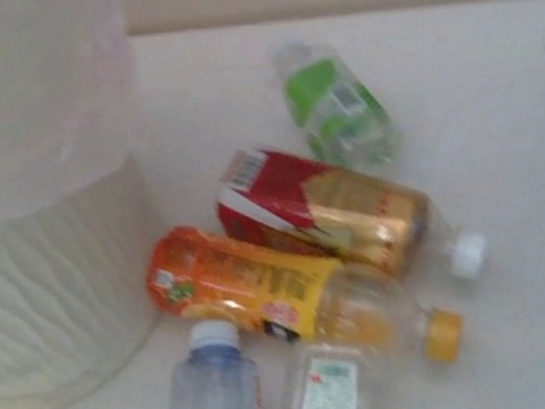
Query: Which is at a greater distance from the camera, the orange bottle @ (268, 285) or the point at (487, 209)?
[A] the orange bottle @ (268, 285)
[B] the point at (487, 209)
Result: B
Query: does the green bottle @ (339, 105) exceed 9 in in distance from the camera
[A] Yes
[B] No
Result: A
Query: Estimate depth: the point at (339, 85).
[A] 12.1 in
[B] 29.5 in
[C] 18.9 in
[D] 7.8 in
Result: C
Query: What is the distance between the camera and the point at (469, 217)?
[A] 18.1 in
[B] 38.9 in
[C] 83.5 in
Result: A
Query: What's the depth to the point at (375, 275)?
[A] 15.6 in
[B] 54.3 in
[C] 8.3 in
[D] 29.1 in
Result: A
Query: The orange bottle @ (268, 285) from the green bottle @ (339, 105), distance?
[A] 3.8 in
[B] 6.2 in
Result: B
